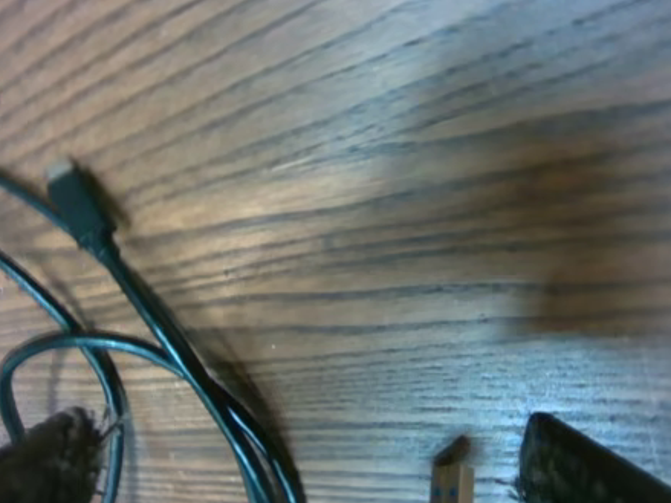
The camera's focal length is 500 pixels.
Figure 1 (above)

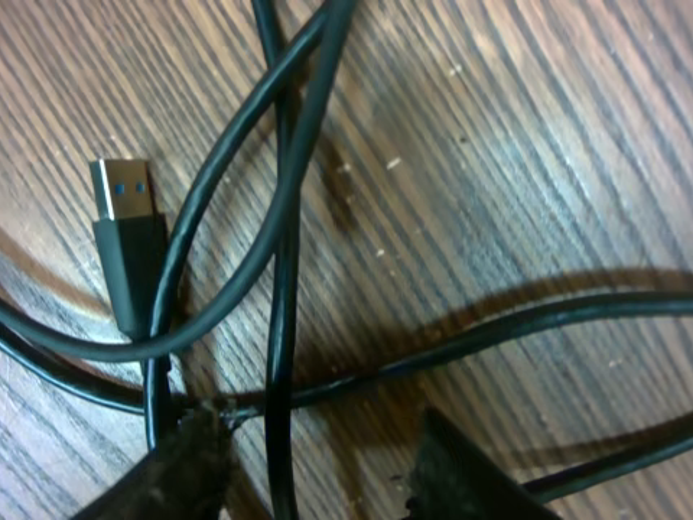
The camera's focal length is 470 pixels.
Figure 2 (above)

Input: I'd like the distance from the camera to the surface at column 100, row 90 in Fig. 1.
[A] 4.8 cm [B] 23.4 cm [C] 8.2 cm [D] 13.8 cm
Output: D
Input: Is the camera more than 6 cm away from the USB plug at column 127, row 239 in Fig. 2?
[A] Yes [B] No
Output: A
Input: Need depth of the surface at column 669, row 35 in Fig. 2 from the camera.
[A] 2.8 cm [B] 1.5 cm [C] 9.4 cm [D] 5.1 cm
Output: C
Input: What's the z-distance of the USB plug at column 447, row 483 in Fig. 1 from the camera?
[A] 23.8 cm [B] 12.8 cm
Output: B
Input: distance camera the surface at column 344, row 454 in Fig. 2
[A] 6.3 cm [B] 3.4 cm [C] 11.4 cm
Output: C
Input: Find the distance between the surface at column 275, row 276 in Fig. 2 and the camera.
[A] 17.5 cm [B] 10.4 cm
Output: B
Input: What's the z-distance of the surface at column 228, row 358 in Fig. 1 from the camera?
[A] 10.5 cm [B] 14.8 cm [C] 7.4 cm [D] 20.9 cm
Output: B
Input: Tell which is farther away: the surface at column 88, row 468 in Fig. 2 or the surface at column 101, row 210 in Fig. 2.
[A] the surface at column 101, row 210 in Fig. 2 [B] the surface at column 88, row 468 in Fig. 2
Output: B
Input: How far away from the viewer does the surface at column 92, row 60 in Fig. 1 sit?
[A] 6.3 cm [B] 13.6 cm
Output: B
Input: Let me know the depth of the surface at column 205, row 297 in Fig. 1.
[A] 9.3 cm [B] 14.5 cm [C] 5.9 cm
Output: B
